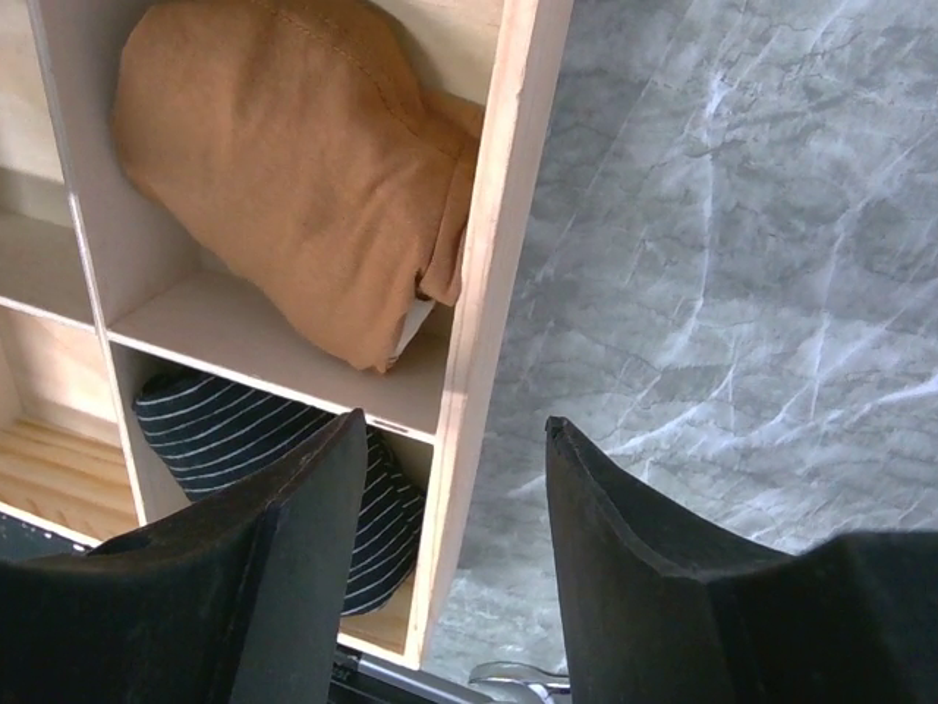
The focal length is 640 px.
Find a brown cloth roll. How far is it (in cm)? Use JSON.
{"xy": [289, 143], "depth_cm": 14.9}
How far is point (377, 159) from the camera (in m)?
0.15
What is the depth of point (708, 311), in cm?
18.5
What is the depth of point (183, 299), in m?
0.20
